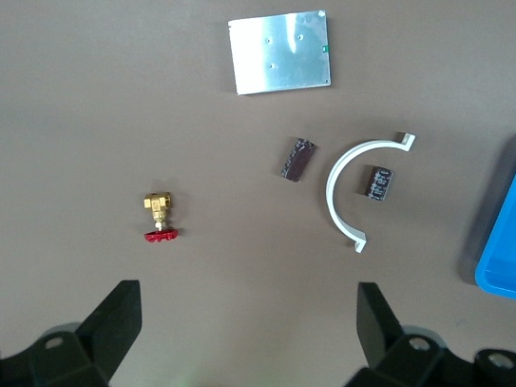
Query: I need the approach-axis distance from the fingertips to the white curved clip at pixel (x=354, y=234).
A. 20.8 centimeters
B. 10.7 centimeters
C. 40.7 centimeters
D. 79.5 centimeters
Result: C. 40.7 centimeters
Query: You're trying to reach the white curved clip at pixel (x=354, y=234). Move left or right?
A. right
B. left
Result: A. right
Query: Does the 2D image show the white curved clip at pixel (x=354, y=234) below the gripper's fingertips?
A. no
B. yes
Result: A. no
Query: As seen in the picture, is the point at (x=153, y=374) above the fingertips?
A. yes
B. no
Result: B. no
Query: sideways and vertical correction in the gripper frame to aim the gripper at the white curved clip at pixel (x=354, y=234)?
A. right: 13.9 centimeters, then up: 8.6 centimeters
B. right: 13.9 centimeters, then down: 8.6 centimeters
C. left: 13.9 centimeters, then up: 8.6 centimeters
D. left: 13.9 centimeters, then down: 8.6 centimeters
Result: B. right: 13.9 centimeters, then down: 8.6 centimeters
